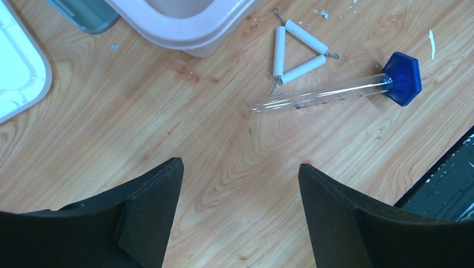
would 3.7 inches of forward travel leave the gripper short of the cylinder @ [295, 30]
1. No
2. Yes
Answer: 2. Yes
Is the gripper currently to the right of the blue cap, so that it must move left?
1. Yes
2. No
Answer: 2. No
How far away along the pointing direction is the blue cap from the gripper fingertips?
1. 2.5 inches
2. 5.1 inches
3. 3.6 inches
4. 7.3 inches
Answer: 2. 5.1 inches
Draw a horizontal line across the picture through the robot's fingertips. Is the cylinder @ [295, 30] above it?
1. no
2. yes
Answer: 2. yes
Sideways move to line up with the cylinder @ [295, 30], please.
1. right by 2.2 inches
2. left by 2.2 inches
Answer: 1. right by 2.2 inches
